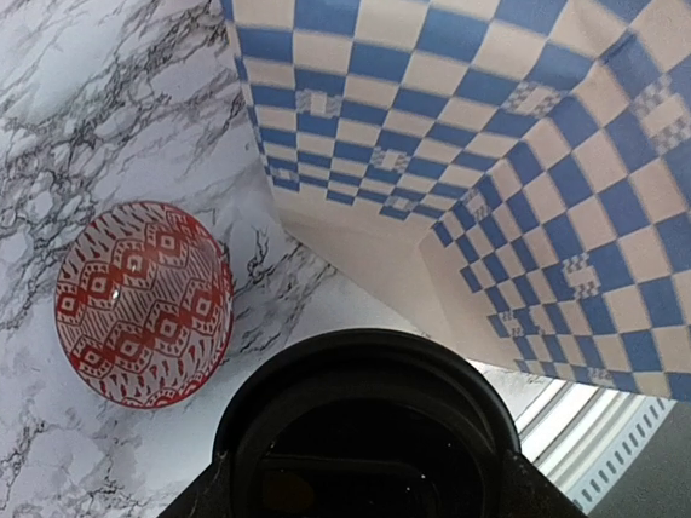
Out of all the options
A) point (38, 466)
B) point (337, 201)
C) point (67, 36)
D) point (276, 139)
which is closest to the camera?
point (276, 139)

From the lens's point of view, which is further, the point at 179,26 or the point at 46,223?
the point at 179,26

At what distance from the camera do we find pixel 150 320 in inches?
9.90

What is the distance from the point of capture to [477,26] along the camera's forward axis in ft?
0.208

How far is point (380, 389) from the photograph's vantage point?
0.089 metres

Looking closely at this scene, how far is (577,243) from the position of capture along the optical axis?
94 mm

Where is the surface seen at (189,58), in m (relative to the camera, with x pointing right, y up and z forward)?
(-0.128, 0.163, 0.290)

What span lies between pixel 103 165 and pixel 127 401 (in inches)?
7.12

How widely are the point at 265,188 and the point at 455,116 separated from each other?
20.4cm

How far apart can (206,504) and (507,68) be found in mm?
106

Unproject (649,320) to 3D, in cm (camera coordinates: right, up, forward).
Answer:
(7.1, -1.4, 7.7)

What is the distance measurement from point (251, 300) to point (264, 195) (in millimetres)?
73

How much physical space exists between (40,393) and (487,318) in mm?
322

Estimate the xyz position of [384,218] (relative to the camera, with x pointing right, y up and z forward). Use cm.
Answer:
(1.7, 1.8, 17.9)

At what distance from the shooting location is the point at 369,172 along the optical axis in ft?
0.442

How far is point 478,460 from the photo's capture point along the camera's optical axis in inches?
3.29

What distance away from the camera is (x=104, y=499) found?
9.43 inches

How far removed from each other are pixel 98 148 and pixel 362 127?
0.876ft

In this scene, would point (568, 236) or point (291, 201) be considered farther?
point (291, 201)

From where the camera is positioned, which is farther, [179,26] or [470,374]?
[179,26]

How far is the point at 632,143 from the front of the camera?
0.216 feet

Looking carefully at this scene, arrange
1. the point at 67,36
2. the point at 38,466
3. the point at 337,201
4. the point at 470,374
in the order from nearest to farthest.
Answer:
the point at 470,374, the point at 337,201, the point at 38,466, the point at 67,36

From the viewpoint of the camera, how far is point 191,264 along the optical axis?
25.2 cm
